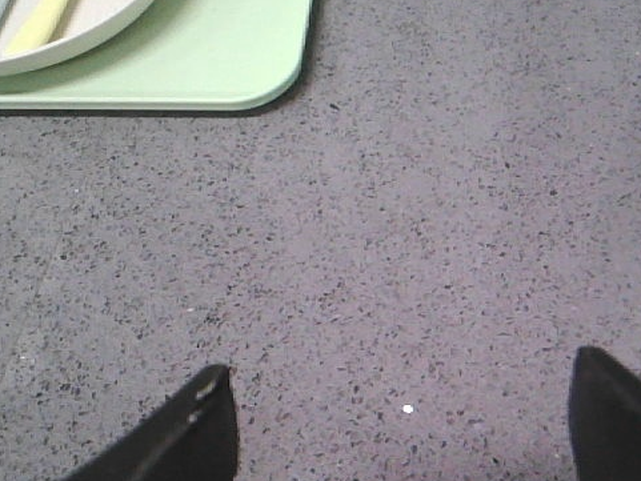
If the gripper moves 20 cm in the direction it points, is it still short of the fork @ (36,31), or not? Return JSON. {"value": true}
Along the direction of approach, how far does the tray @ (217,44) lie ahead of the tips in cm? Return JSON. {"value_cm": 29.6}
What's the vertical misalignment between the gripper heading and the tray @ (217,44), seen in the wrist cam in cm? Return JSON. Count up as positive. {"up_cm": 3.5}
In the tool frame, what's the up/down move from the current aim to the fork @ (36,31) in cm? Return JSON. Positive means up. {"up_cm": 4.1}
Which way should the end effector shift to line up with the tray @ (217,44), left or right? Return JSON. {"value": "left"}
